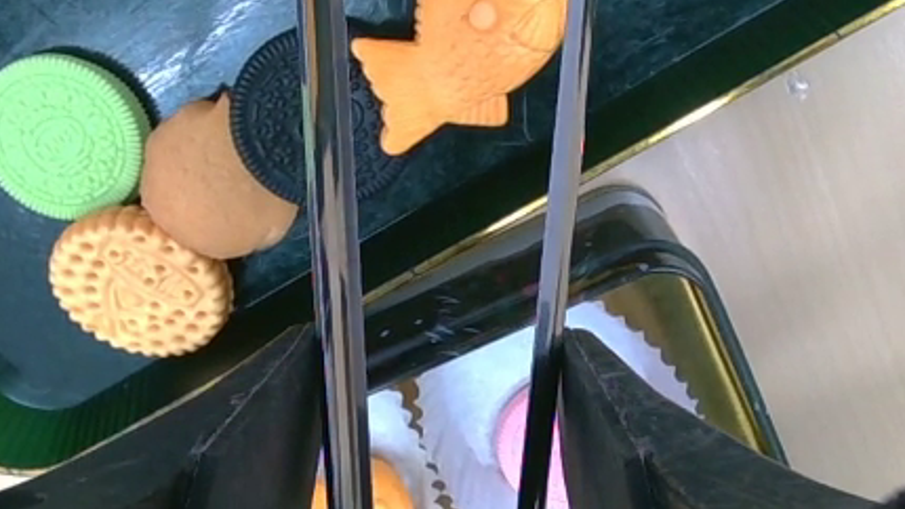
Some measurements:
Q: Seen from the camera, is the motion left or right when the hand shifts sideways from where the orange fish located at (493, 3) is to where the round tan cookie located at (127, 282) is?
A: left
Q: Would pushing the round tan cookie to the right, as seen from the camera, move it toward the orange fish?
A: yes
